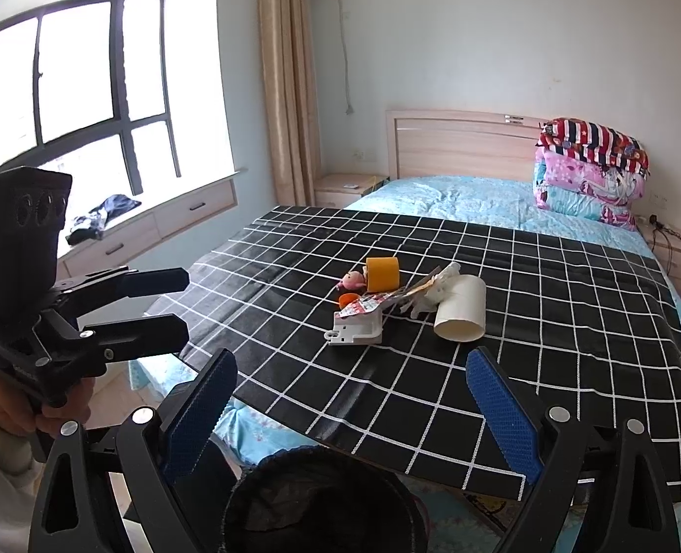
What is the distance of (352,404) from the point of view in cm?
26.8

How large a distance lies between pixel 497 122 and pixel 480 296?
1768mm

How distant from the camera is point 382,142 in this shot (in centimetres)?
206.2

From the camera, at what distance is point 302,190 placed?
2.012m

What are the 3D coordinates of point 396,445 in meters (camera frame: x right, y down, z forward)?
(0.045, 0.142, 0.223)

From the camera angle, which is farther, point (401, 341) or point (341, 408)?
point (401, 341)

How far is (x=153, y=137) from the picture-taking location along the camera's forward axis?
5.751 feet

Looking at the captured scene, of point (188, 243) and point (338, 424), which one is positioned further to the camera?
point (188, 243)

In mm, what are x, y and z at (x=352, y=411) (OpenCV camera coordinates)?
(10, 125, 261)

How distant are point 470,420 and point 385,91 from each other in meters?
2.179

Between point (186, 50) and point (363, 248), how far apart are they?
6.908 ft

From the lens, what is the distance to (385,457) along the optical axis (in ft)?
0.705

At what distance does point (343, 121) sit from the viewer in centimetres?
213.5

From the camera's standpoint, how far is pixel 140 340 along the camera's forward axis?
0.112m

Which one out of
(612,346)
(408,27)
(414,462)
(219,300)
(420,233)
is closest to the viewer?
(414,462)

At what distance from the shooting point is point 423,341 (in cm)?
32.5

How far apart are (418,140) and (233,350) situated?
198.4 centimetres

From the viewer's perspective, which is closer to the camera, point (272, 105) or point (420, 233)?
point (420, 233)

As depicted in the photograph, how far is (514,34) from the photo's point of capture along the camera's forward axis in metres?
1.177

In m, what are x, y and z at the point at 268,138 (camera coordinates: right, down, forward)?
(-0.486, -0.906, 1.822)

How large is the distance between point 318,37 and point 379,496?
267.2 centimetres

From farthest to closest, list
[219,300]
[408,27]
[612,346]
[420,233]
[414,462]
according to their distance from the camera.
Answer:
1. [408,27]
2. [420,233]
3. [219,300]
4. [612,346]
5. [414,462]

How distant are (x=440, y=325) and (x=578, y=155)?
4.757 feet
